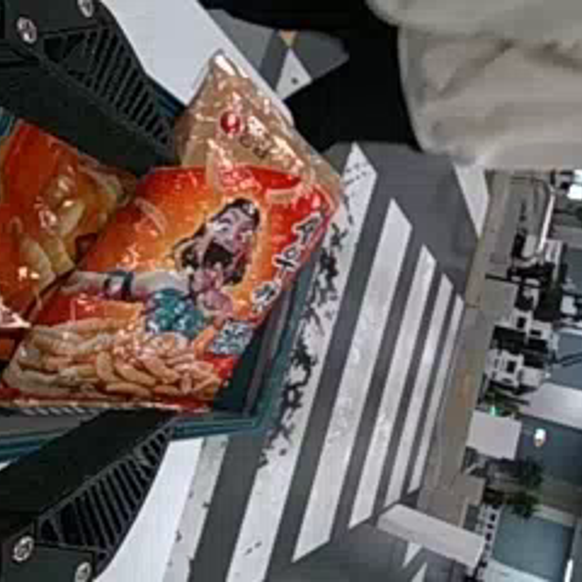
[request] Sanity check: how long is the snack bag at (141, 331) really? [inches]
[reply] 8.5 inches
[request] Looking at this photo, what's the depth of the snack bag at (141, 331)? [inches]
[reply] 12.6 inches
